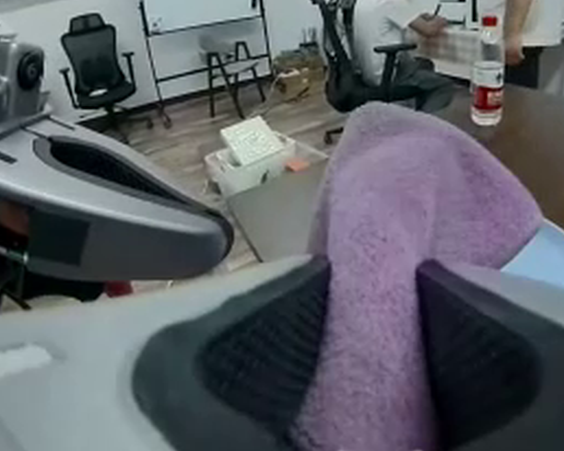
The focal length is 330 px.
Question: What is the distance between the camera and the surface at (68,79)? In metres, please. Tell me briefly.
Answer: The depth is 2.72 m.

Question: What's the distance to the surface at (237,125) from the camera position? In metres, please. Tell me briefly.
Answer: Looks like 1.86 m.

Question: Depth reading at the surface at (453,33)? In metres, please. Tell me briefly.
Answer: Close to 1.65 m.

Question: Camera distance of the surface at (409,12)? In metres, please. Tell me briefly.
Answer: Close to 1.58 m.

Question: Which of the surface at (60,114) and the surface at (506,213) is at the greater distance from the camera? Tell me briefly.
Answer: the surface at (60,114)

